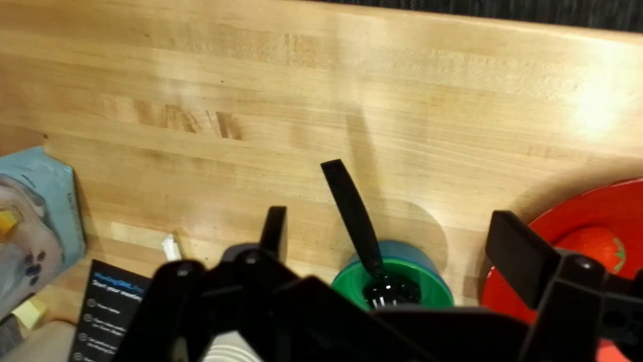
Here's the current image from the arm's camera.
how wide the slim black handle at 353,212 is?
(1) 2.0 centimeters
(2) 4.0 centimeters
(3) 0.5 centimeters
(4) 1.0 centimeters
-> (1) 2.0 centimeters
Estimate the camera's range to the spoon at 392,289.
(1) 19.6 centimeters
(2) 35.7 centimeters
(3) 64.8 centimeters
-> (2) 35.7 centimeters
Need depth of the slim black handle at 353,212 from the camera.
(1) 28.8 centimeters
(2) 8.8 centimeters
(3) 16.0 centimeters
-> (1) 28.8 centimeters
